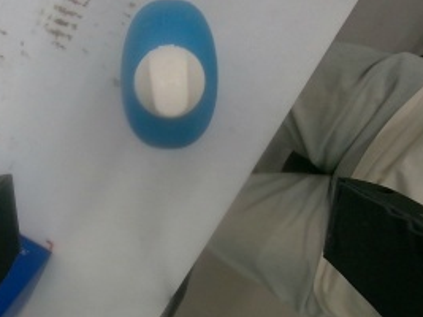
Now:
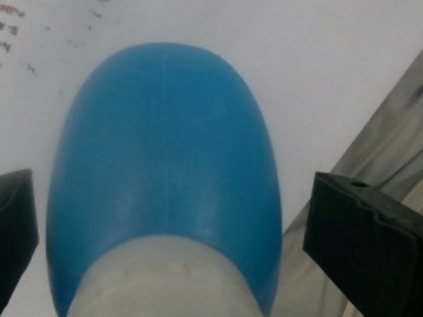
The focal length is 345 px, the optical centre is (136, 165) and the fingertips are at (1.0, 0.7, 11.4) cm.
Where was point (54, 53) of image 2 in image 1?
[100, 40]
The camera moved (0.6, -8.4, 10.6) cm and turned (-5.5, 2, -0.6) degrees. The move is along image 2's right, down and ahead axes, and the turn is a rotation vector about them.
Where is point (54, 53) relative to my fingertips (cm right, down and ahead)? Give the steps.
In image 1: (100, 40)
Lens distortion: small
With the camera's turn undone = (100, 40) rotated by (5.5, -2, 0.6) degrees = (88, 0)
Shift in y = 0 - 53 = -53 px
Pixels from centre = 0 - 165 = -165 px
Depth = (focal length × move down - pixels from centre × move ahead) / shift = (345 × (-8.4) - (-165) × 10.6) / (-53) = (-2898 - (-1749)) / (-53) = -1149 / (-53) = 21.7 cm
Right of the camera = (x - centre x) × depth / focal length = (54 - 136) × 21.7 / 345 = -5.2 cm
Down from the camera = (y - centre y) × depth / focal length = (53 - 165) × 21.7 / 345 = -7.0 cm
Offset = (right, down, depth) - fingertips = (-5.2, -7.0, 21.7) - (1.0, 0.7, 11.4) = (-6.2, -7.7, 10.3) cm
Is that point where the fingertips would close? no
